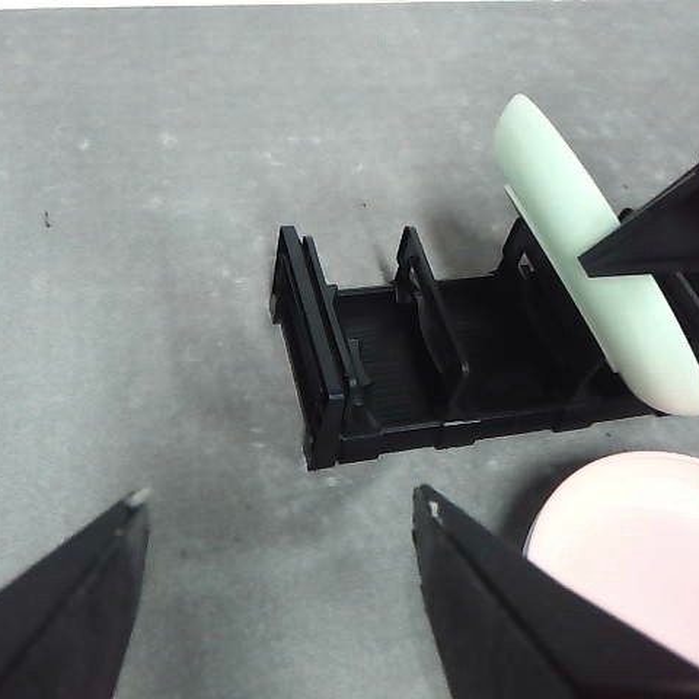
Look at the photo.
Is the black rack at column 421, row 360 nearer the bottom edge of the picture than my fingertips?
No.
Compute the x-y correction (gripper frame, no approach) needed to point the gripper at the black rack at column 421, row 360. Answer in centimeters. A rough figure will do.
Go 9 centimeters right and 8 centimeters down.
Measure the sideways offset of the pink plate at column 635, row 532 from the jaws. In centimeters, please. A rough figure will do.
That's 20 centimeters right.
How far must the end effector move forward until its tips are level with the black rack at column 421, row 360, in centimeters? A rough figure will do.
Roughly 29 centimeters.
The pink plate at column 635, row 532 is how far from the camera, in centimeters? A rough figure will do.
It's roughly 37 centimeters from the lens.
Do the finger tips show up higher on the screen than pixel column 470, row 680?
Yes.
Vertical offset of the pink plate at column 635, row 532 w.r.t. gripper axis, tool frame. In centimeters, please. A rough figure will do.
Just 15 centimeters down.
